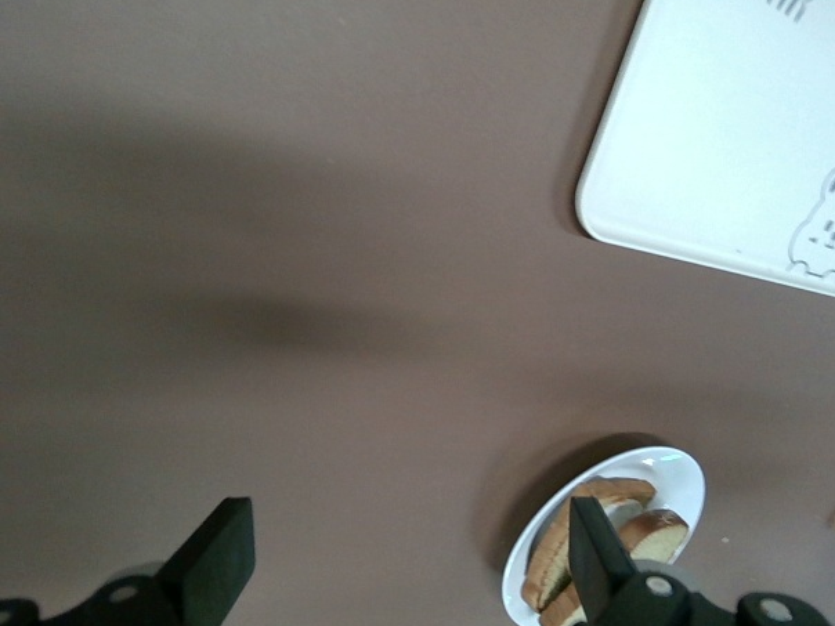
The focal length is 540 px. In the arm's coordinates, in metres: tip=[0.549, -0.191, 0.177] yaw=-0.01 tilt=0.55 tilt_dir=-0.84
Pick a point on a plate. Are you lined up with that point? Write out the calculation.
Plate: pixel (678, 471)
Where the gripper would land: (310, 282)
Offset right in the picture ~ 0.300 m
Offset up in the picture ~ -0.238 m
Picture right, in the arm's axes = (cos(yaw), sin(yaw)) = (cos(-0.01), sin(-0.01)) = (1.000, -0.010)
Picture up, in the arm's axes = (-sin(yaw), cos(yaw)) = (0.010, 1.000)
Move = offset right * picture right + offset up * picture up = 0.300 * (1.000, -0.010) + (-0.238) * (0.010, 1.000) = (0.298, -0.241) m
Target = tip + move = (0.549, -0.191) + (0.298, -0.241) = (0.847, -0.432) m
Length of the move = sqrt(0.298**2 + (-0.241)**2) = 0.383 m
Lined up (within 0.02 m)? 0.383 >= 0.02, so no
